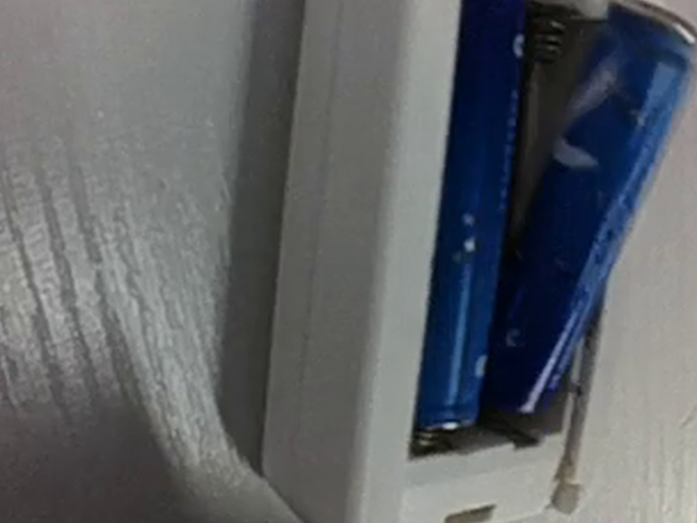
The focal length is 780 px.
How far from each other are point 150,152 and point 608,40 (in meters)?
0.046

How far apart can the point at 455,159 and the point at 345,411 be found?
0.025 meters

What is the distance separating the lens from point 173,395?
0.259ft

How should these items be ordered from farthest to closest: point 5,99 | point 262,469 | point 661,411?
1. point 661,411
2. point 262,469
3. point 5,99

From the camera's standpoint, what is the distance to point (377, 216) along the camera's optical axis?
0.222 feet

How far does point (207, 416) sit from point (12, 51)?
0.042m

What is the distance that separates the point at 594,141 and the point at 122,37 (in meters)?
0.046

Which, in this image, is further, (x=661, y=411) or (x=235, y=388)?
(x=661, y=411)

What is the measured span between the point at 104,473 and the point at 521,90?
0.186 ft

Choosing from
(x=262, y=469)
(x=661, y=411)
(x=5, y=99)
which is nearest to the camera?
(x=5, y=99)

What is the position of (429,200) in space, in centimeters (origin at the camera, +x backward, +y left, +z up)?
(-6.8, -0.7, 0.5)

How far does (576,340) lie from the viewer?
0.262 feet

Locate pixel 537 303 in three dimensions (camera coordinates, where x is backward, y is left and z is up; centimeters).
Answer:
(-7.7, -1.9, -0.4)

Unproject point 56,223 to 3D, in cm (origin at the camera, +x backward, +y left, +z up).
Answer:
(-7.0, 2.7, 0.3)

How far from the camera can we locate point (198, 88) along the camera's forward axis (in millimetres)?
75

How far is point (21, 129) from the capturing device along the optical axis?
0.066 meters

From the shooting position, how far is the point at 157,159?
0.074m

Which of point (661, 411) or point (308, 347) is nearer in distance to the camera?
point (308, 347)

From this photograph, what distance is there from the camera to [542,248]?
0.076m

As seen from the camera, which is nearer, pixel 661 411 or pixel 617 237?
pixel 617 237

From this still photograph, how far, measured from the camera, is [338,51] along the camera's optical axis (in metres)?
0.071

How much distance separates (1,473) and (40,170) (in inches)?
1.17

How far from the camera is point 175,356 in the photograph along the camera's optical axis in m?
0.078
